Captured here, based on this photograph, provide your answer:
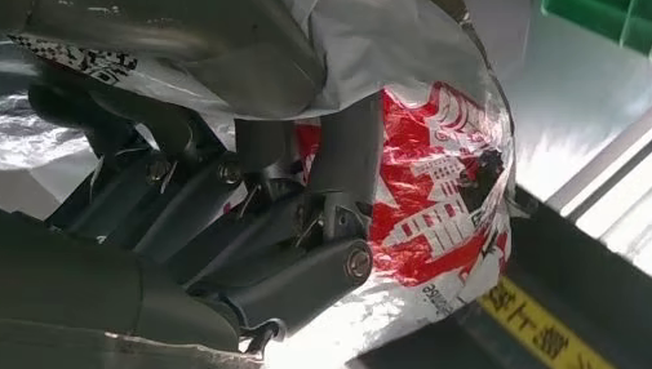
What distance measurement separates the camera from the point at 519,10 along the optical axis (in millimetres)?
420

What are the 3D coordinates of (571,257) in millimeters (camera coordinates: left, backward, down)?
(-122, -281, 36)

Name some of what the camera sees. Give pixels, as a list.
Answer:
- package (418, 155)

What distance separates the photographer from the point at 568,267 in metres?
0.278

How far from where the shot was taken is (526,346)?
10.20 inches

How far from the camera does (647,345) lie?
25.1cm

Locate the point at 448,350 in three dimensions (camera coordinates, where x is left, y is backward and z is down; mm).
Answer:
(-57, -264, 77)

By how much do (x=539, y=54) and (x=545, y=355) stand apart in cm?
31.4

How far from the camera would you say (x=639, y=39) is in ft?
1.299

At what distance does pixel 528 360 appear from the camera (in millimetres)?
255

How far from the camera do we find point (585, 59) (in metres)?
0.574

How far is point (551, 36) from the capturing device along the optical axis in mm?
484
